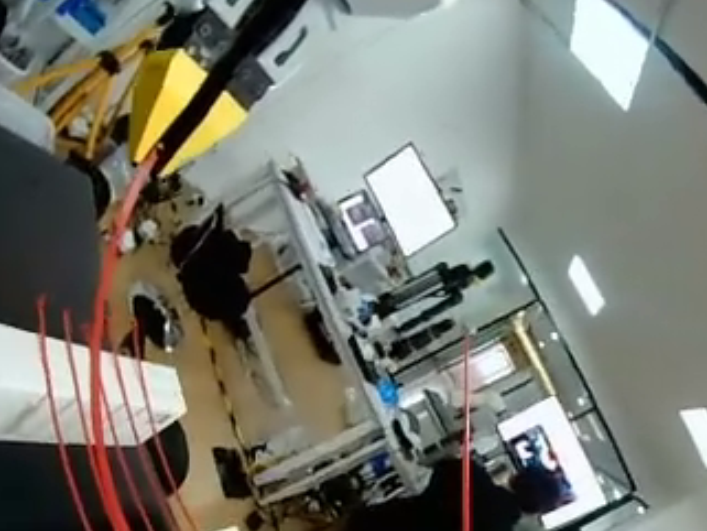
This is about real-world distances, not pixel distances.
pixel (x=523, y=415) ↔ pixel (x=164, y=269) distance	2.0 m.
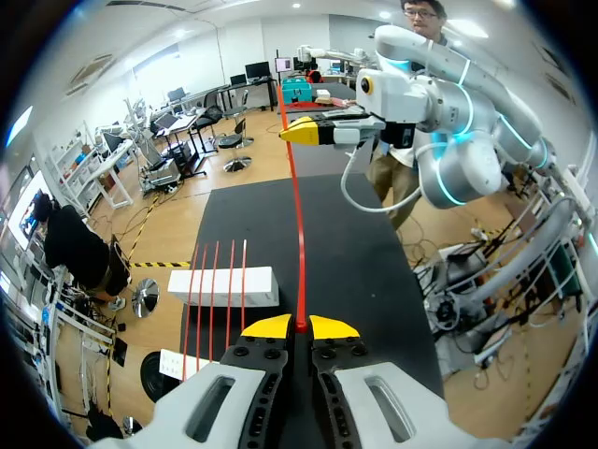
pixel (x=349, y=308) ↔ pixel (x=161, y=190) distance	2.8 m.
